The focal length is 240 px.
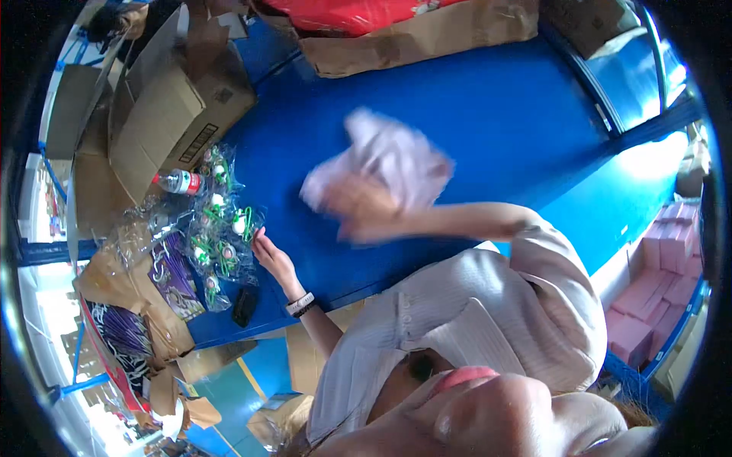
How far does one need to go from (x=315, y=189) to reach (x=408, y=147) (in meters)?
0.197

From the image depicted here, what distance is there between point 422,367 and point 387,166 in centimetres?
32.8

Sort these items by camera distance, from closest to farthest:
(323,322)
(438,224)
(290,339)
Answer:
(438,224), (323,322), (290,339)

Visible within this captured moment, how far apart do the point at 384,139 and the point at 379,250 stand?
20.8cm

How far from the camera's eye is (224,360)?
4.612 ft

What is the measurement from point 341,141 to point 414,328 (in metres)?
0.366

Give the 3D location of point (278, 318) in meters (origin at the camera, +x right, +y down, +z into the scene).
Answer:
(-0.197, 0.218, 0.504)

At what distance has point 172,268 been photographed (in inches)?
20.69

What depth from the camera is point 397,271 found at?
41.7 cm

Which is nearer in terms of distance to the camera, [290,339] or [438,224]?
[438,224]

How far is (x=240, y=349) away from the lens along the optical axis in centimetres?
167.1

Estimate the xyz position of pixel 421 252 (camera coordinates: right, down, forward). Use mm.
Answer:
(103, 44, 394)

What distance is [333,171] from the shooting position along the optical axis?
1.460 feet

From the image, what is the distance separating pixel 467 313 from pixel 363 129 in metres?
0.377

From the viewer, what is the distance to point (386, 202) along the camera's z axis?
0.396m

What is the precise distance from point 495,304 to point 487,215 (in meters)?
0.184

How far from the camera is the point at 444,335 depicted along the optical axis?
0.623 feet

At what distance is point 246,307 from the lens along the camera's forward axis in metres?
0.497

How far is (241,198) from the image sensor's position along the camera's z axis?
0.515m

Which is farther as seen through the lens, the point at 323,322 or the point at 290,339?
the point at 290,339

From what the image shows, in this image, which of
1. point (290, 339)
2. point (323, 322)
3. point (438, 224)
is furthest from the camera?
point (290, 339)

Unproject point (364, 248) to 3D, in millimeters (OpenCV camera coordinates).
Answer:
(7, 38, 413)
